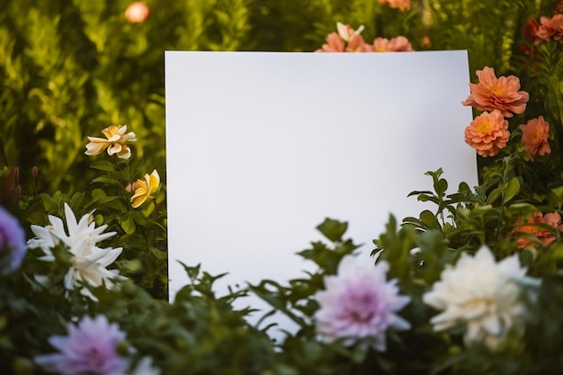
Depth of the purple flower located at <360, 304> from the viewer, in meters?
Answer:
0.93 m
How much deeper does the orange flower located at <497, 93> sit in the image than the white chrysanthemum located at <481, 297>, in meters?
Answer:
0.41 m
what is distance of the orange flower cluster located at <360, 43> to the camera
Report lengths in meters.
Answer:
1.62 m
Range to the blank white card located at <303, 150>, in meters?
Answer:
1.33 m
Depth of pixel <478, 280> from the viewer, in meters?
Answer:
0.93 m
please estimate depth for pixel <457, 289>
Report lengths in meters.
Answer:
0.93 m
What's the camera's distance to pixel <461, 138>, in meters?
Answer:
1.37 m
